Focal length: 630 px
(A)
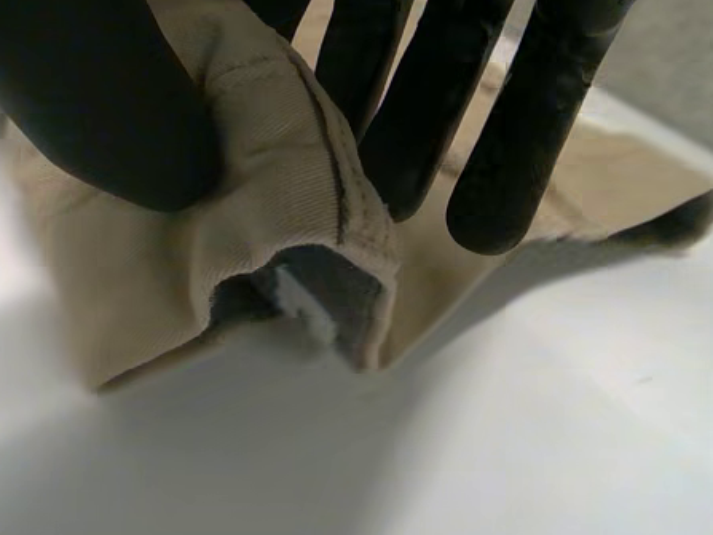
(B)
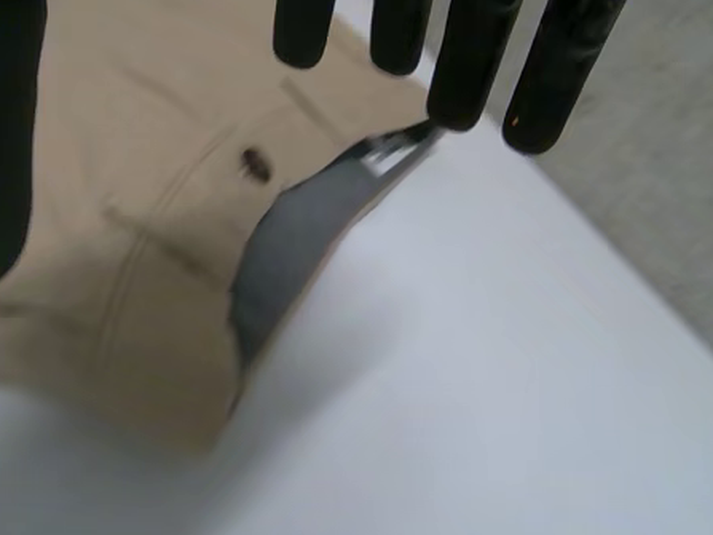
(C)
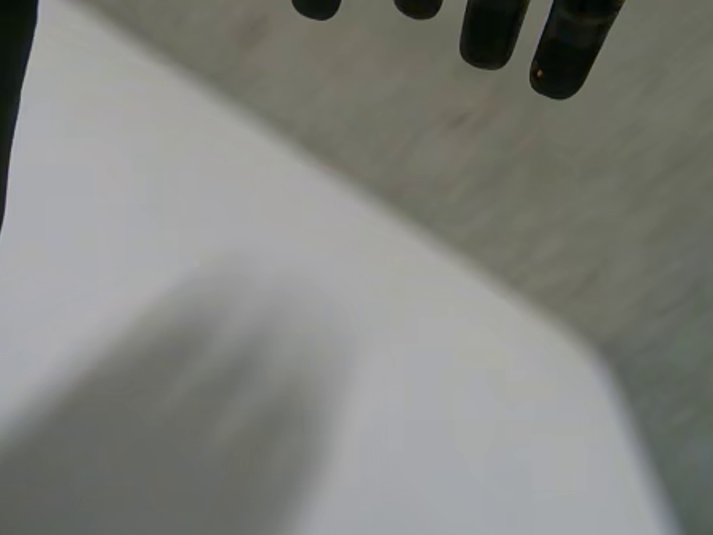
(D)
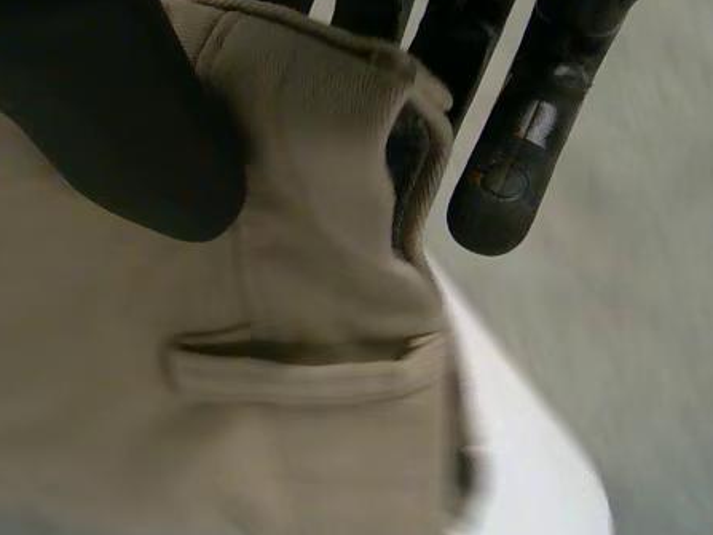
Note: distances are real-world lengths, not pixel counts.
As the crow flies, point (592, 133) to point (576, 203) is 6.7 centimeters.
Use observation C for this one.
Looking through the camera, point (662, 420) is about 65.4 centimeters away.
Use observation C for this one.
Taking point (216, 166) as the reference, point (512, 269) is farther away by 15.8 centimeters.
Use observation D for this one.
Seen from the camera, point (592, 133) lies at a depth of 59.6 centimeters.
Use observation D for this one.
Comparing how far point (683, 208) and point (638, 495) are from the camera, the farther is point (638, 495).
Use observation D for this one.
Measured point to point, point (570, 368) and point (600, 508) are 13.4 centimeters apart.
